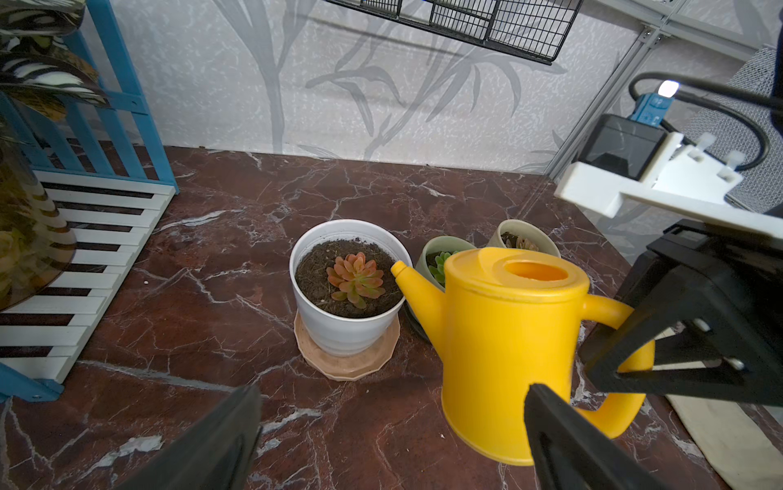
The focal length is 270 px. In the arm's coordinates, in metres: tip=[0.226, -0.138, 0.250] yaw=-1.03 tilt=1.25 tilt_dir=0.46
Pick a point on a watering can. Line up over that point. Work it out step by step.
Watering can: pixel (507, 315)
Where the gripper would land: (327, 482)
Offset right in the image: about 0.080 m
Offset up in the image: about 0.057 m
Image right, in the arm's axes = (cos(yaw), sin(yaw)) = (cos(-1.03), sin(-1.03)) = (0.515, -0.857)
Image up, in the arm's axes = (-sin(yaw), cos(yaw)) = (0.857, 0.515)
Move = offset right * image right + offset up * image up = 0.080 * (0.515, -0.857) + 0.057 * (0.857, 0.515) = (0.090, -0.039) m
Goal = tip + move = (0.226, -0.138) + (0.090, -0.039) = (0.316, -0.177) m
Length of the move = sqrt(0.090^2 + (-0.039)^2) = 0.098 m
Lined up already (within 0.02 m)? 0.098 >= 0.02, so no
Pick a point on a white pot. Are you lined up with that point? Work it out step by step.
White pot: pixel (341, 335)
Where the gripper would land: (327, 482)
Offset right in the image: about -0.010 m, ignoring height (the point only appears right of the landing spot because of the viewpoint)
Offset up in the image: about 0.097 m
Image right, in the arm's axes = (cos(yaw), sin(yaw)) = (cos(-1.03), sin(-1.03)) = (0.515, -0.857)
Image up, in the arm's axes = (-sin(yaw), cos(yaw)) = (0.857, 0.515)
Move = offset right * image right + offset up * image up = -0.010 * (0.515, -0.857) + 0.097 * (0.857, 0.515) = (0.078, 0.059) m
Goal = tip + move = (0.226, -0.138) + (0.078, 0.059) = (0.304, -0.079) m
Length of the move = sqrt(0.078^2 + 0.059^2) = 0.098 m
Lined up (within 0.02 m)? 0.098 >= 0.02, so no
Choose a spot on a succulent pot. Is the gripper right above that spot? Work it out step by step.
Succulent pot: pixel (518, 227)
Where the gripper would land: (327, 482)
Offset right in the image: about 0.264 m
Offset up in the image: about 0.313 m
Image right, in the arm's axes = (cos(yaw), sin(yaw)) = (cos(-1.03), sin(-1.03)) = (0.515, -0.857)
Image up, in the arm's axes = (-sin(yaw), cos(yaw)) = (0.857, 0.515)
Move = offset right * image right + offset up * image up = 0.264 * (0.515, -0.857) + 0.313 * (0.857, 0.515) = (0.404, -0.065) m
Goal = tip + move = (0.226, -0.138) + (0.404, -0.065) = (0.630, -0.203) m
Length of the move = sqrt(0.404^2 + (-0.065)^2) = 0.409 m
Lined up (within 0.02 m)? 0.409 >= 0.02, so no
